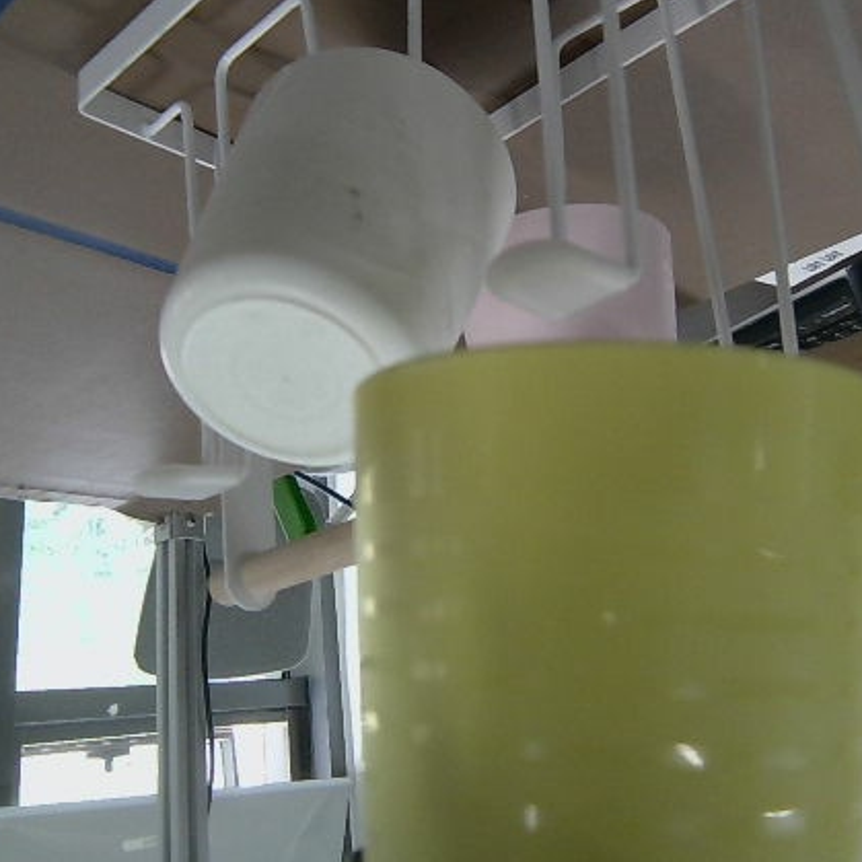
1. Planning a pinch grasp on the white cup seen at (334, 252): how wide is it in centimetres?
6.2
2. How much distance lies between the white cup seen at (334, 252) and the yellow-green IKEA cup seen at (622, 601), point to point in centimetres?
10.2
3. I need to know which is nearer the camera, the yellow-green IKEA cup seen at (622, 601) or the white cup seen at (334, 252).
yellow-green IKEA cup
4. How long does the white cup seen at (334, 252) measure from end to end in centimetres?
10.3
